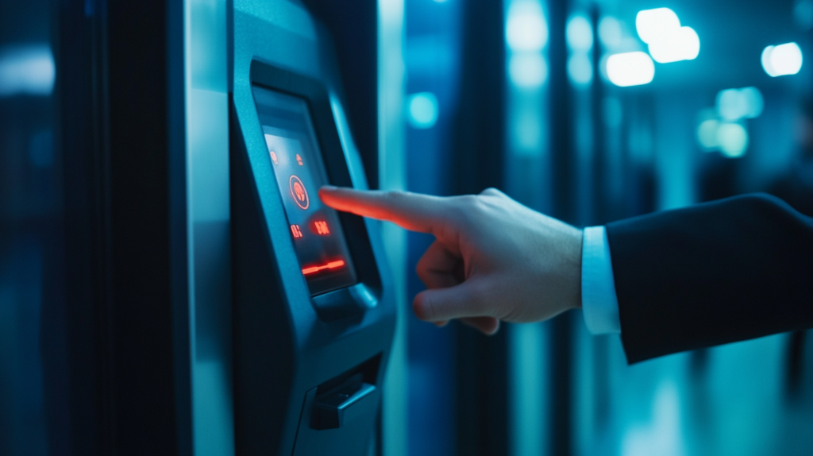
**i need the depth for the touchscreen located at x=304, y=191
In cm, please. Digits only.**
43.7

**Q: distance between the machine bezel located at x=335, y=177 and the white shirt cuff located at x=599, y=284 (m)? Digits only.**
0.202

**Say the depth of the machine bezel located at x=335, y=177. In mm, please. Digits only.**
477

